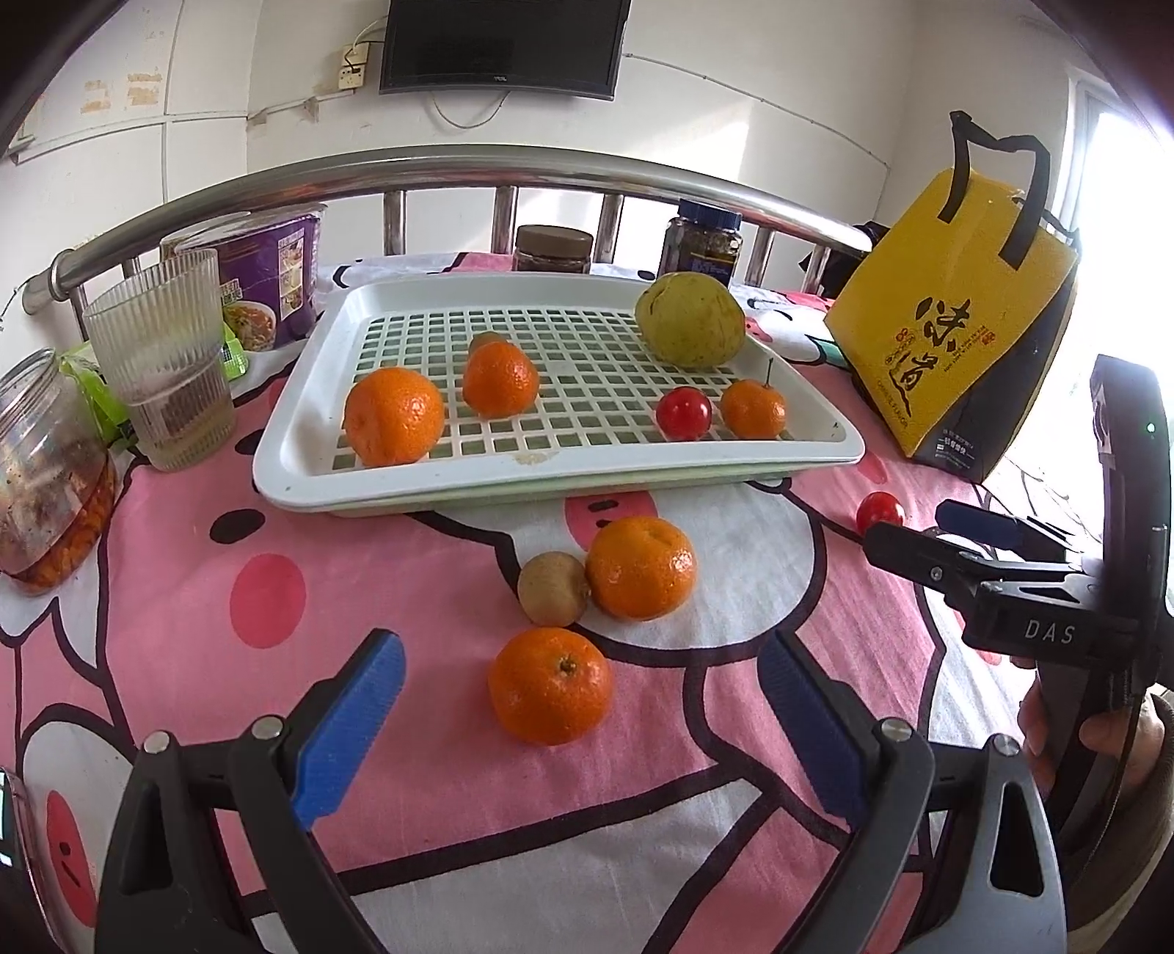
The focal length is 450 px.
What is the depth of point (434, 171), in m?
0.40
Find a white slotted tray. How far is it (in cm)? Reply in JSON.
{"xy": [316, 448], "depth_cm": 18.7}
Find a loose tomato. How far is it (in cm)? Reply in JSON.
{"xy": [879, 511], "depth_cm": 20.8}
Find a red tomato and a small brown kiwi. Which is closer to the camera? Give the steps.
Red tomato: pixel (683, 413), depth ≈ 21.9 cm
Small brown kiwi: pixel (552, 589), depth ≈ 14.9 cm
Depths: 14.9 < 21.9
Closer to the camera: small brown kiwi
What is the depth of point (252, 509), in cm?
17.2
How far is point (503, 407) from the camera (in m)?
0.21
